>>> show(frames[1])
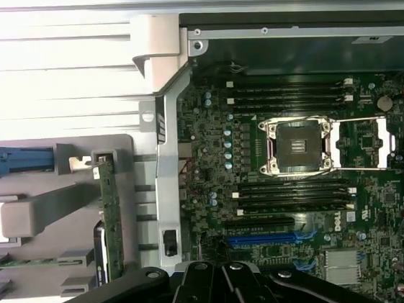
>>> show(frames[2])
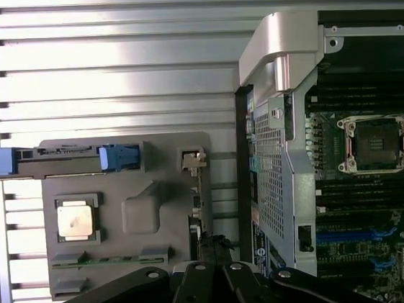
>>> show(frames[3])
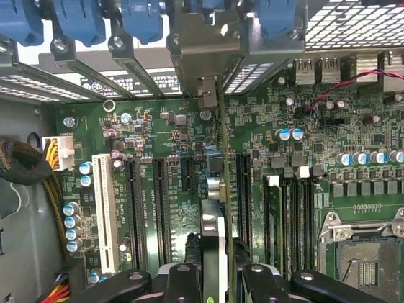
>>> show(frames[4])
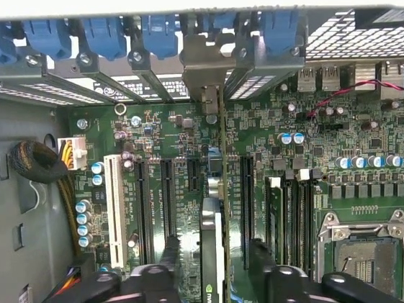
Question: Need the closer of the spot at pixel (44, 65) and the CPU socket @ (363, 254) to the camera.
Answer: From the camera's viewpoint, the closer of the spot at pixel (44, 65) and the CPU socket @ (363, 254) is the spot at pixel (44, 65).

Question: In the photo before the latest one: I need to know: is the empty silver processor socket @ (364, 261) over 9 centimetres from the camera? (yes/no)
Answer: Yes.

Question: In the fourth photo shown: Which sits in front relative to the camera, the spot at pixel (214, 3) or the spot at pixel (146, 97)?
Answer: Of the spot at pixel (214, 3) and the spot at pixel (146, 97), the one in front from the camera's view is the spot at pixel (214, 3).

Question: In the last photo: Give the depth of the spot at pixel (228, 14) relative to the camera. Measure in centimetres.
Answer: Measured from the camera, the spot at pixel (228, 14) is 10 centimetres away.

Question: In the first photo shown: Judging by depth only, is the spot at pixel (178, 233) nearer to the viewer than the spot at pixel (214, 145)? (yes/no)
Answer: Yes.

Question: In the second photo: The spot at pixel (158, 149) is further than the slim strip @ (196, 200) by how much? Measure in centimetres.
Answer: The extra depth of the spot at pixel (158, 149) over the slim strip @ (196, 200) is 7 centimetres.

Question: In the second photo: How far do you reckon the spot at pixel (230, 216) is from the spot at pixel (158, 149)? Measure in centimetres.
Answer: Going straight from the spot at pixel (230, 216) to the spot at pixel (158, 149) covers 13 centimetres.

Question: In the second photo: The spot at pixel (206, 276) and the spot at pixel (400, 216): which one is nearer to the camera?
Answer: For the spot at pixel (206, 276) versus the spot at pixel (400, 216), closer to the camera is the spot at pixel (206, 276).

